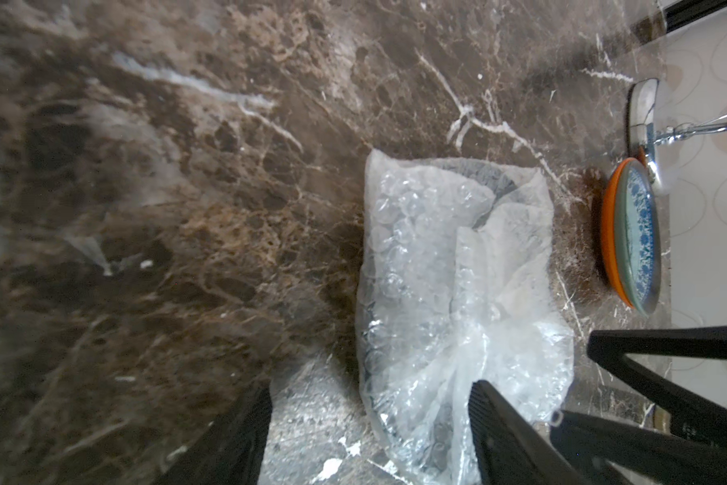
### How far above or below the gripper's pointing line is the orange plate at <609, 201> in the wrist camera image? Tell me briefly.
Offset is 0.004 metres up.

### Given the gripper's current pointing direction, how far ahead of the fingertips is the orange plate at <609, 201>? Tell me briefly.
That'd be 0.185 metres.

### Horizontal alignment with the orange plate at <609, 201> requires moving which way, left or right? Tell me briefly.
I'm going with right.

